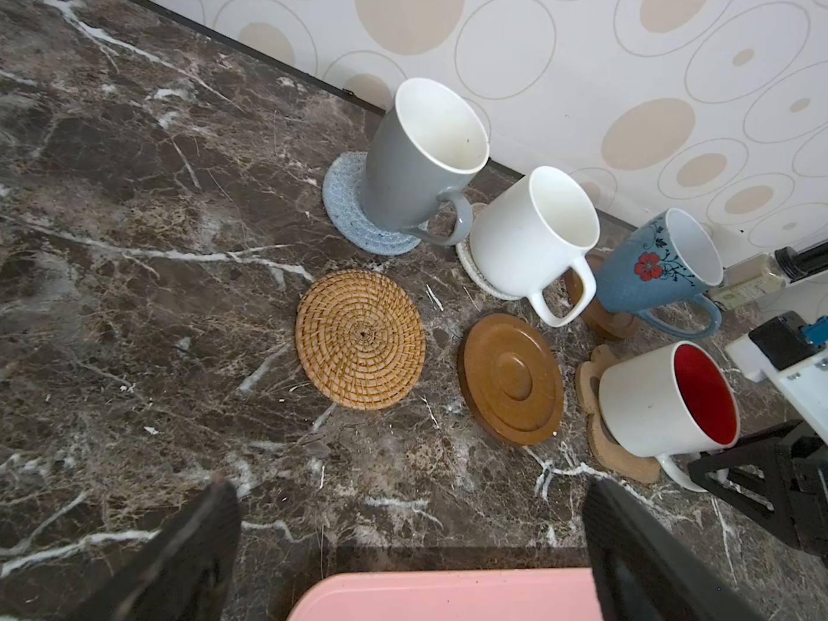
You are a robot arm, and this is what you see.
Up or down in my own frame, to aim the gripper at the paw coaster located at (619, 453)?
down
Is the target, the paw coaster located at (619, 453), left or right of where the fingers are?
right
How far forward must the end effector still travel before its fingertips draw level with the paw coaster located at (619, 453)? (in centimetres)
20.7 cm
